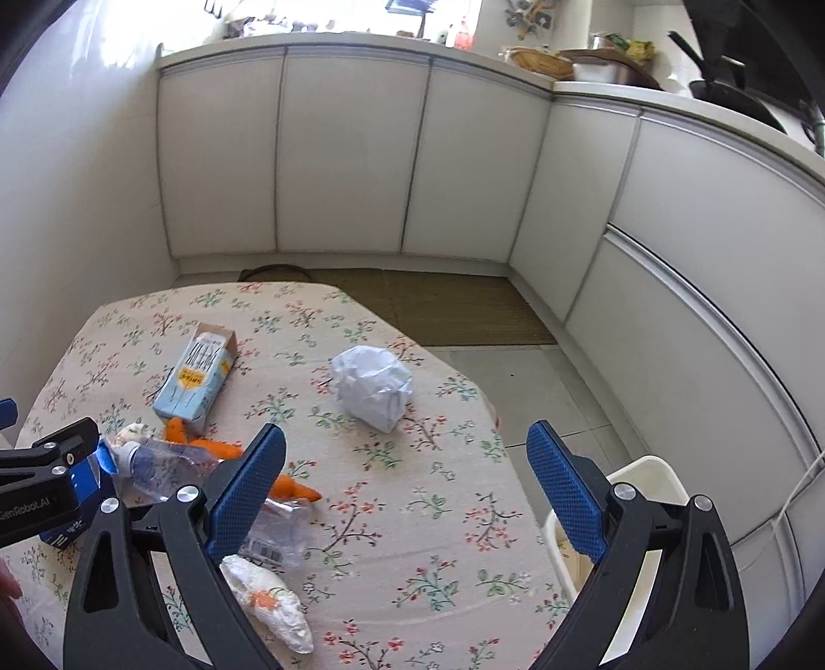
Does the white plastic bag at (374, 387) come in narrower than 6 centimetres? No.
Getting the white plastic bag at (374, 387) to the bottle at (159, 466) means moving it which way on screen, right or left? Left.
